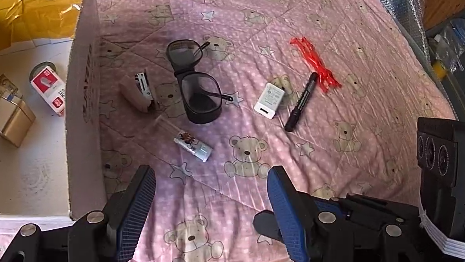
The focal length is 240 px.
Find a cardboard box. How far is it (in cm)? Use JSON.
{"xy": [85, 92], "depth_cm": 22.8}
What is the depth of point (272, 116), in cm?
33.5
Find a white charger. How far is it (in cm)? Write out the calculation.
Location: (270, 100)
Edges: (261, 115), (277, 86)
Span in pixels = √((277 − 261)² + (115 − 86)²) = 33 px
Real span ≈ 4.8 cm
Depth = focal length × real span ÷ span in pixels = 240 × 4.8 ÷ 33 = 34.9 cm
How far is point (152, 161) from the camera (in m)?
0.279
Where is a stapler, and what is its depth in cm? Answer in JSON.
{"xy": [140, 94], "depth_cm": 30.2}
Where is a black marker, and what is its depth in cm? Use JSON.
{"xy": [301, 102], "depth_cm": 35.3}
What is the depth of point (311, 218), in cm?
7.6
